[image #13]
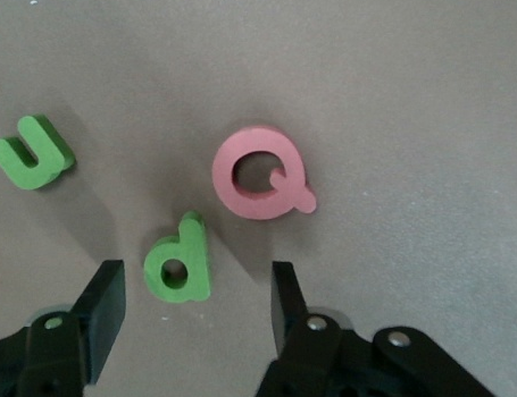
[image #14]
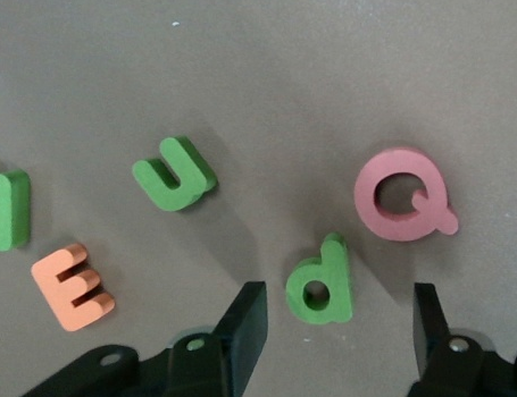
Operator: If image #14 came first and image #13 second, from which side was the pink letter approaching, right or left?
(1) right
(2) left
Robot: 1
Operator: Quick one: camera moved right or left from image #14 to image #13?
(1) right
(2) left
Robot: 1
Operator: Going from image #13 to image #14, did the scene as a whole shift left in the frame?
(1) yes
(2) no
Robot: 2
